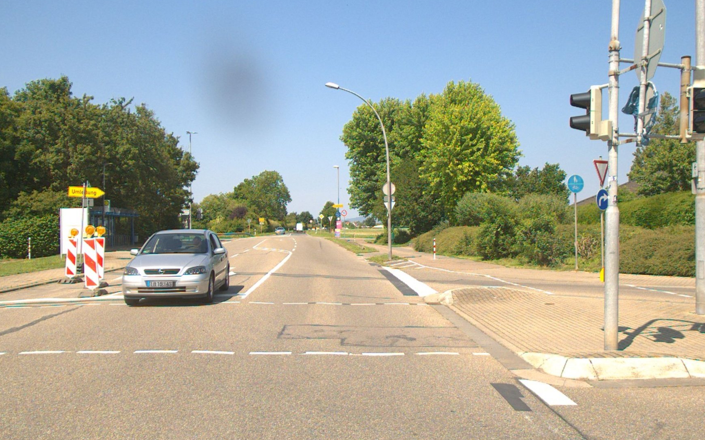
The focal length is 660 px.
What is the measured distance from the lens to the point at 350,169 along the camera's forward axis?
7028 cm

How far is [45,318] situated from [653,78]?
9.54 metres

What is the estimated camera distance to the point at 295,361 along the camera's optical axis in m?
7.43

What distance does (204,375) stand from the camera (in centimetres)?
672

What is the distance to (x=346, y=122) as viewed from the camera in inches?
2680

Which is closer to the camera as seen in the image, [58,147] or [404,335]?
[404,335]

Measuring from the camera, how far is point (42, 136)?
40.3 metres

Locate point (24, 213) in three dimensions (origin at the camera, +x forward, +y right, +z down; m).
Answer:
(37.96, -18.88, -0.35)

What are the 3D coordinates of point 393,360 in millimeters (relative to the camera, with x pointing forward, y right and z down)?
(7706, 478, 1564)

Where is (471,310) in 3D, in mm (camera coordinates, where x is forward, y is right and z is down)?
(12015, 2176, 1576)

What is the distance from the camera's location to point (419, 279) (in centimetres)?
1916

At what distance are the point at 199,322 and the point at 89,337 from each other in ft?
5.81

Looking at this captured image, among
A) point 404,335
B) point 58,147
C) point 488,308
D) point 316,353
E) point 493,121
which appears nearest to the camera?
point 316,353

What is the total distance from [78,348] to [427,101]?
198 ft

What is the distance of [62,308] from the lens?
12499 mm

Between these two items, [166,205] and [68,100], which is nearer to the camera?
[68,100]

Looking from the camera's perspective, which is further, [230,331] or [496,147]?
[496,147]

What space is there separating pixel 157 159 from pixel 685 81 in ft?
167

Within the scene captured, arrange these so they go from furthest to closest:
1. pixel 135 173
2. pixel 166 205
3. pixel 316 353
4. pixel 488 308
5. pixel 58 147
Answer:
pixel 166 205, pixel 135 173, pixel 58 147, pixel 488 308, pixel 316 353

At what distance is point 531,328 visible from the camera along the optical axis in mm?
9982

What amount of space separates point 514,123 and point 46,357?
5159cm

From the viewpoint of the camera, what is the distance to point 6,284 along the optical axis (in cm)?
1870

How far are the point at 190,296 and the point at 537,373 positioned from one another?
7.49 meters
